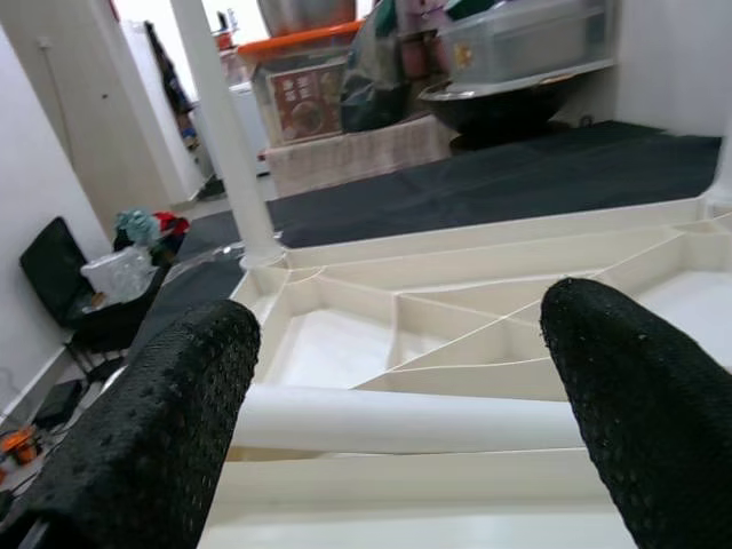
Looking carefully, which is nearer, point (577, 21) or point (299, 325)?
point (299, 325)

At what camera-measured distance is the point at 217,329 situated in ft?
0.28

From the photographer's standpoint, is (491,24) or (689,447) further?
(491,24)

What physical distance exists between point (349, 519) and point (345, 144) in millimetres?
1131

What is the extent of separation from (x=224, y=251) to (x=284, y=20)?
81.5 centimetres

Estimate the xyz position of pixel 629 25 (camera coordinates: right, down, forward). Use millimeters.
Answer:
(466, -445, 829)

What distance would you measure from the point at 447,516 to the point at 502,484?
30mm

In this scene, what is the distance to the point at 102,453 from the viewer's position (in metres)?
0.06

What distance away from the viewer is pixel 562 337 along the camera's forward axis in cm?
9.4

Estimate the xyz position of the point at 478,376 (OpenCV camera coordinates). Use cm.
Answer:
(6.5, 6.1, 27.6)

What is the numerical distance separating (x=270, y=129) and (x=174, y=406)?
127.7 cm

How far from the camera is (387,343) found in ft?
1.23

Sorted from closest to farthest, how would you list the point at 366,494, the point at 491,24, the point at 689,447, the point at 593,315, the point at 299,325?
the point at 689,447 → the point at 593,315 → the point at 366,494 → the point at 299,325 → the point at 491,24

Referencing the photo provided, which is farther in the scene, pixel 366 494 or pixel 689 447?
pixel 366 494

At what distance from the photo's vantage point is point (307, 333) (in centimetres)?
41.7

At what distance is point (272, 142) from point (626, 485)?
51.08 inches

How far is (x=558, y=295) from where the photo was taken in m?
0.10

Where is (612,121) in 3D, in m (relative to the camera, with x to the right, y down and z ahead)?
(0.454, -0.284, 0.866)

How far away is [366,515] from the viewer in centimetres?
22.7

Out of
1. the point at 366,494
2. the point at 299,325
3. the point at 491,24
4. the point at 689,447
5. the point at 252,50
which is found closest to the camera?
the point at 689,447

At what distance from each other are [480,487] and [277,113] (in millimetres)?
1174

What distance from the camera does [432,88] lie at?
1107mm

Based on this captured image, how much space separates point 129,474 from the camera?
57mm
